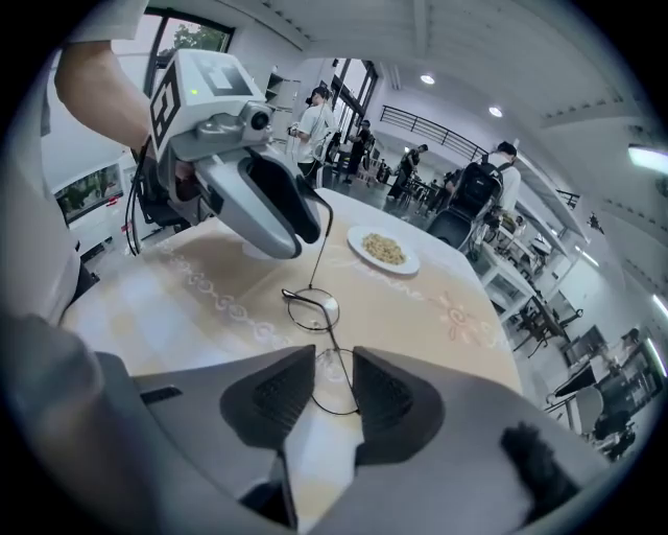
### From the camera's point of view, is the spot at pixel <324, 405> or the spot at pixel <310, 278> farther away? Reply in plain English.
The spot at pixel <310, 278> is the farther one.

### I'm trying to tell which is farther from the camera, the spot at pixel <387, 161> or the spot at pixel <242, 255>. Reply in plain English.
Farther: the spot at pixel <387, 161>

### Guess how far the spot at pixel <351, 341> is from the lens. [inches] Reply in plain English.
It's about 5.8 inches away.

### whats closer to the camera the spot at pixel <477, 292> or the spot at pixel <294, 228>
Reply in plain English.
The spot at pixel <294, 228> is closer.

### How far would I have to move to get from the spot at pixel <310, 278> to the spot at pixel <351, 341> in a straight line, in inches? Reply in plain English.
Just about 3.6 inches.

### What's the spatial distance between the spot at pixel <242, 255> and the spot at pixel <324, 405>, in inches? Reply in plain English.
The distance is about 7.5 inches.

